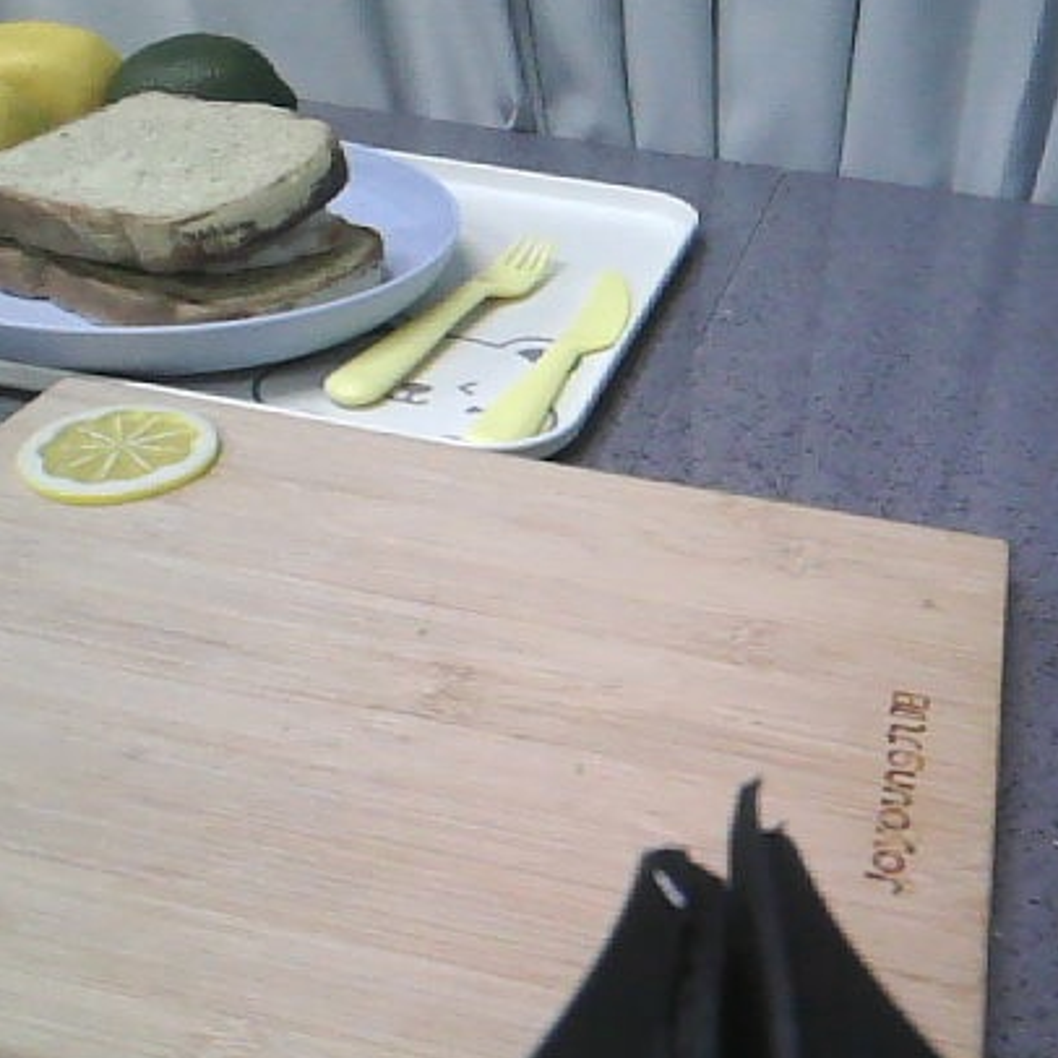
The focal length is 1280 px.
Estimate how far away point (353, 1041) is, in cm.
25.3
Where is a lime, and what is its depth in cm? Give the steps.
Location: (212, 66)
Edge pixels: (124, 65), (275, 71)
Size in the image = sqrt((275 - 124)^2 + (71 - 65)^2) = 151 px
True size: about 6.9 cm
Distance = focal length * true size / size in the image = 1280 * 6.9 / 151 = 58.5 cm
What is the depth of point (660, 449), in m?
0.475
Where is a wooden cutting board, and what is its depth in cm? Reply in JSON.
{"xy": [280, 764], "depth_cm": 31.1}
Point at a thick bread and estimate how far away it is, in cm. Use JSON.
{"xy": [160, 183], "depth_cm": 48.1}
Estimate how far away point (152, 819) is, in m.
0.295
